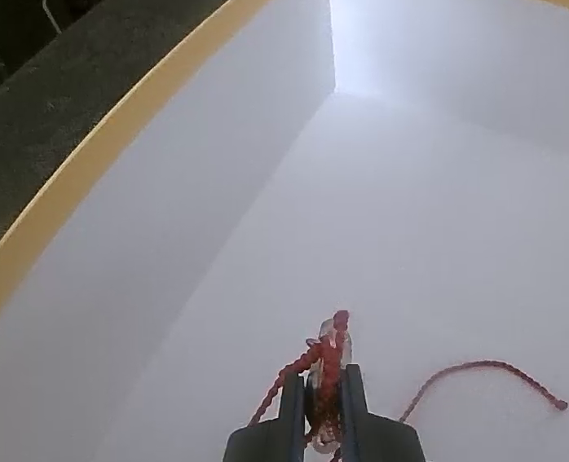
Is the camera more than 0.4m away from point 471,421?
no
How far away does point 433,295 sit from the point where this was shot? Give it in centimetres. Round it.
The camera is 21cm from point 433,295.
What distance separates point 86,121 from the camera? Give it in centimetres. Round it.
The depth is 32cm.
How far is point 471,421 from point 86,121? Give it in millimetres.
291mm or so.
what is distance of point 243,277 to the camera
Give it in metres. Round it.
That's 0.23m.
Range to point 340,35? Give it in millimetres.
Roughly 270mm from the viewpoint.
